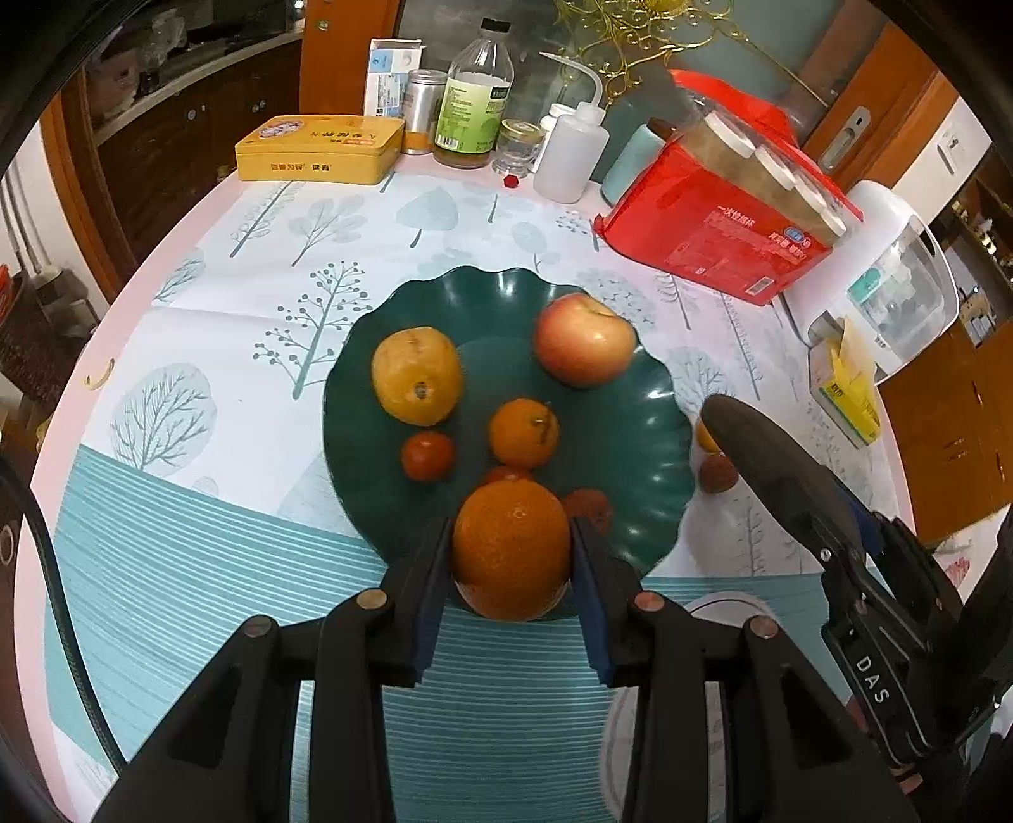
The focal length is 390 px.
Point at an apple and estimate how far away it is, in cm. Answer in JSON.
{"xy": [582, 341], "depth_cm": 23.2}
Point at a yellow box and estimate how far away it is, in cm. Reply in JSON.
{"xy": [293, 147], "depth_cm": 28.5}
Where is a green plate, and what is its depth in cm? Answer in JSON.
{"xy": [624, 432], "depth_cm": 27.2}
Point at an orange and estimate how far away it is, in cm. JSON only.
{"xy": [511, 530], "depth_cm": 10.3}
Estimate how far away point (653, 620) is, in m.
0.069
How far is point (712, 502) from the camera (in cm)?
27.5
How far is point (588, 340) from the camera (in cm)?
23.1
